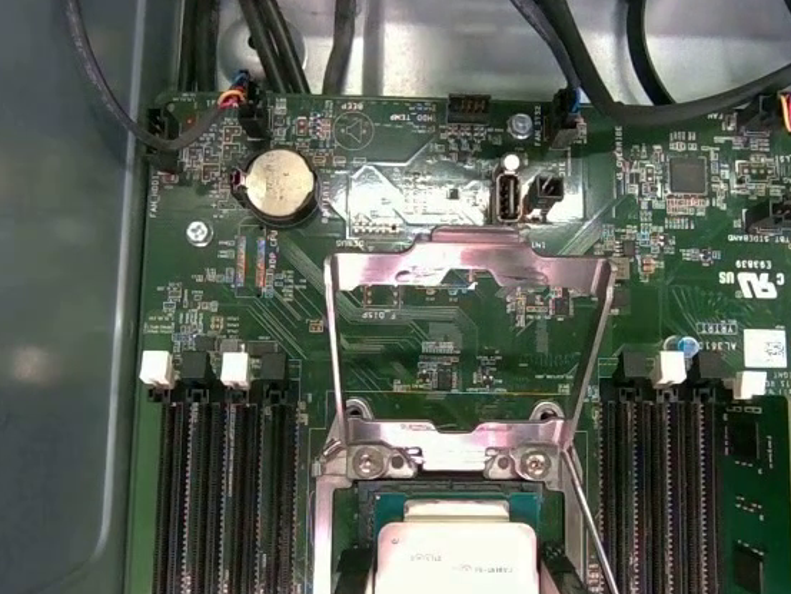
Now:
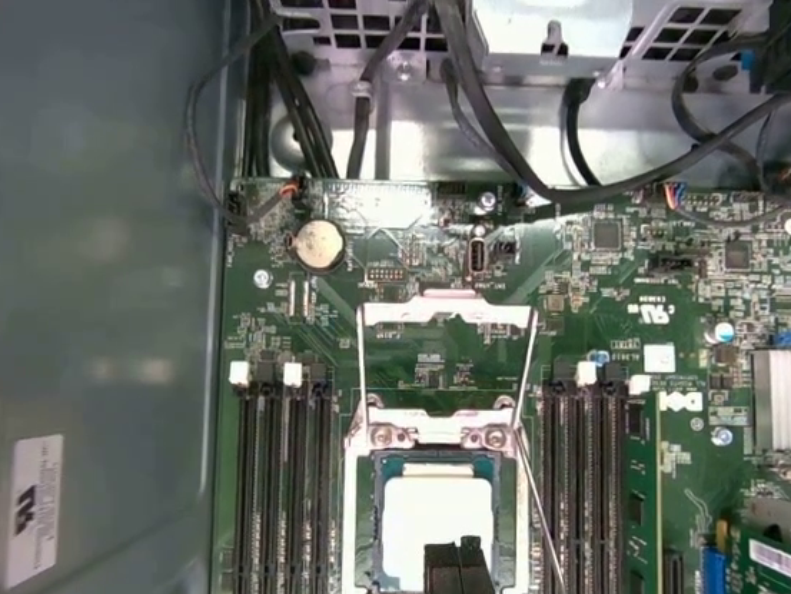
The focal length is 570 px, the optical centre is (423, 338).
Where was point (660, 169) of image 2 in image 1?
[763, 80]
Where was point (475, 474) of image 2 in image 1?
[511, 516]
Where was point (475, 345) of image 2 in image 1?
[503, 329]
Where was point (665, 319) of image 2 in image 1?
[772, 293]
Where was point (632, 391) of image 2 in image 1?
[740, 394]
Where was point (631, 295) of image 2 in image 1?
[723, 259]
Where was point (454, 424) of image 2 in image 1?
[474, 442]
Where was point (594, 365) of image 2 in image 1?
[682, 357]
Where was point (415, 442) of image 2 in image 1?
[418, 469]
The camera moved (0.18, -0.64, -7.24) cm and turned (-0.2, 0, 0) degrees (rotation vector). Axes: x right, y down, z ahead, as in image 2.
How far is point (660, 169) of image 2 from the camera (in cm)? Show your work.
Match in image 1: (763, 80)
Lens distortion: small
With the camera's turn undone = (763, 80) rotated by (0.2, 0, 0) degrees = (764, 78)
Shift in x = 764 - 660 = 104 px
Pixels from centre = 764 - 423 = 341 px
Depth = (focal length * move right - pixels from centre * move ahead) / shift = (570 * 0.18 - 341 * (-7.24)) / 104 = (102.6 - (-2468.84)) / 104 = 2571.44 / 104 = 24.7 cm
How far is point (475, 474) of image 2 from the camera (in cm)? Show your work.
Match in image 1: (511, 516)
Lens distortion: small
With the camera's turn undone = (511, 516) rotated by (0.2, 0, 0) degrees = (511, 514)
Shift in y = 514 - 474 = 40 px
Pixels from centre = 514 - 338 = 176 px
Depth = (focal length * move down - pixels from centre * move ahead) / shift = (570 * (-0.64) - 176 * (-7.24)) / 40 = (-364.8 - (-1274.24)) / 40 = 909.44 / 40 = 22.7 cm
